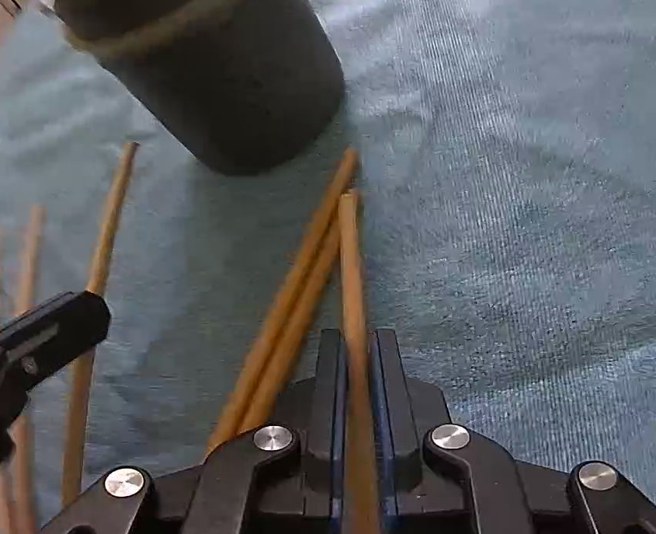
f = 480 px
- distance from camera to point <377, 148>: 6.6 inches
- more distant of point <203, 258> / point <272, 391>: point <203, 258>
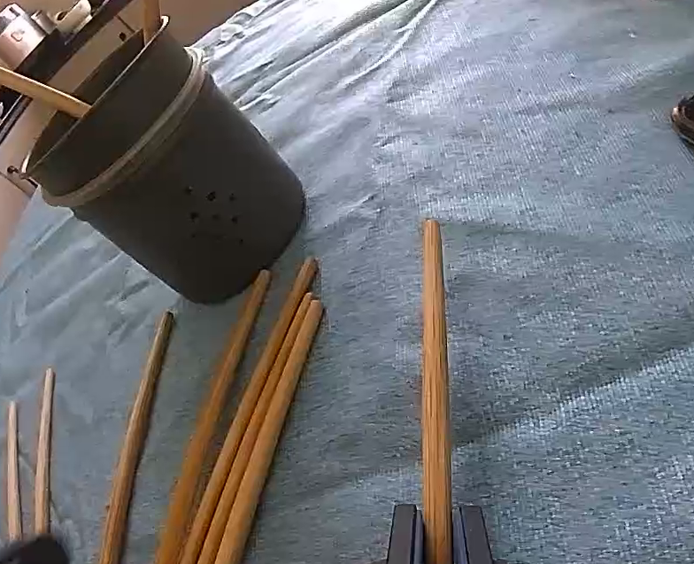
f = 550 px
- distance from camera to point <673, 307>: 4.9 inches
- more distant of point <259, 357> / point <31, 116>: point <31, 116>
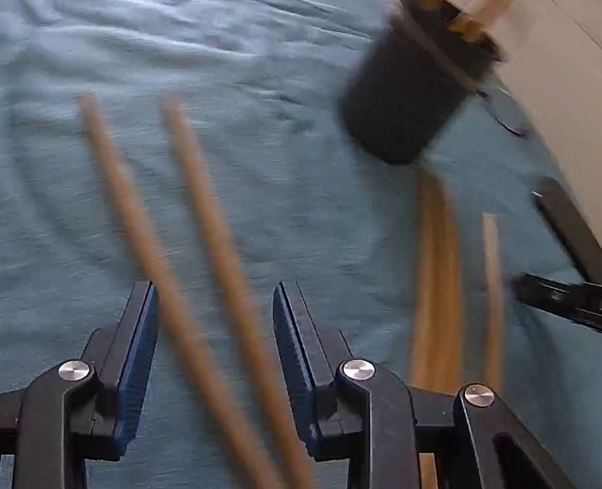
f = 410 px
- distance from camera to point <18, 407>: 2.5 inches
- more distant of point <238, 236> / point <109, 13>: point <109, 13>
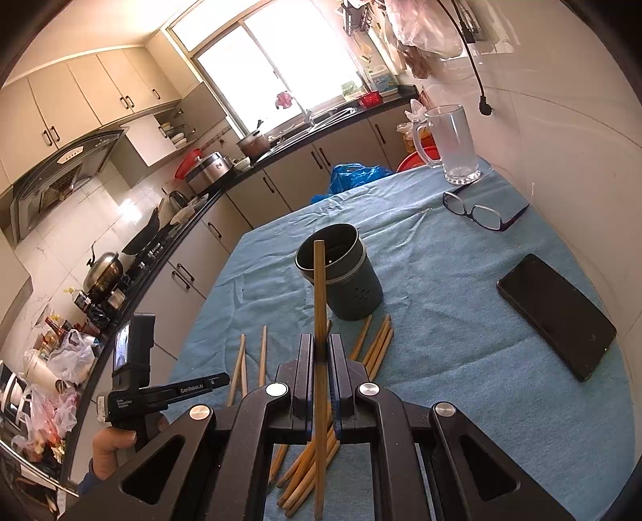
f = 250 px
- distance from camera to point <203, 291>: 49.4 inches
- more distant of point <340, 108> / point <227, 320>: point <340, 108>
